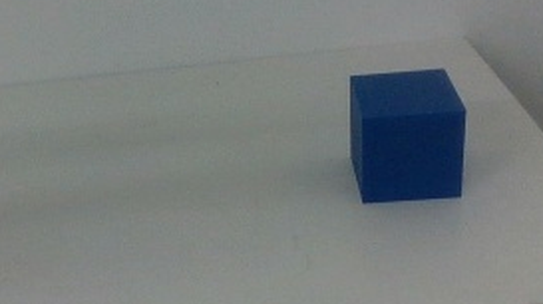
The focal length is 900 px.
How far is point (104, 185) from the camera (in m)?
0.512
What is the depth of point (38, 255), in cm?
45.6
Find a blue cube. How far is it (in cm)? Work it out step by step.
Location: (408, 136)
Endpoints: (404, 73), (412, 200)
Apparent size = sqrt((412 - 404)**2 + (200 - 73)**2) = 127 px
True size ~ 6.7 cm
Distance = focal length * true size / apparent size = 900 * 6.7 / 127 = 47.5 cm
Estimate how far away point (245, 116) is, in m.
0.573
